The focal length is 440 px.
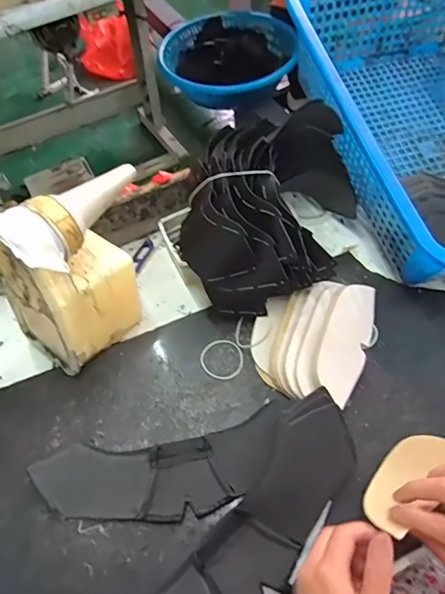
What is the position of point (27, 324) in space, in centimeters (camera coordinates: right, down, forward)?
(-25.3, 3.6, 57.2)

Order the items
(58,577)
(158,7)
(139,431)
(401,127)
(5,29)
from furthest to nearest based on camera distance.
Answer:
(158,7) → (5,29) → (401,127) → (139,431) → (58,577)

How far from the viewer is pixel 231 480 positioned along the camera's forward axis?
464 millimetres

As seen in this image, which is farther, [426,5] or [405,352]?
[426,5]

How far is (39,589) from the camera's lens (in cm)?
42.8

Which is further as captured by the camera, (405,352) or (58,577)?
(405,352)

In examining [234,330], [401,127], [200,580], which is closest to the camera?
[200,580]

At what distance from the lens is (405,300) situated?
1.909 feet

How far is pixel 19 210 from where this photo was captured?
0.439m

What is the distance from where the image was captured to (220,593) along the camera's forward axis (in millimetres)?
388

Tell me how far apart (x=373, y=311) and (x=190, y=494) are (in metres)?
0.308

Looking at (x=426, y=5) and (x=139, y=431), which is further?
(x=426, y=5)

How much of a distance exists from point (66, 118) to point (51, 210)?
67.46 inches

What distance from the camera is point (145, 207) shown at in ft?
2.153

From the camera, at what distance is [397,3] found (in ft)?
2.276

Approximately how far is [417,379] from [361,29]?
564 millimetres

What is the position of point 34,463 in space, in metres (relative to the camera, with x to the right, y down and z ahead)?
(-0.206, 0.183, 0.484)

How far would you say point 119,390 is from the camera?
1.759 ft

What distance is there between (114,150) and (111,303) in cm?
172.5

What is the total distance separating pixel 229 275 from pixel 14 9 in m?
1.170

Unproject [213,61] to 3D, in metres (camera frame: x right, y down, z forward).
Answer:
(-0.037, -0.926, 1.736)

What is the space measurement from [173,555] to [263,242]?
337 millimetres

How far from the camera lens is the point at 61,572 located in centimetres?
43.4
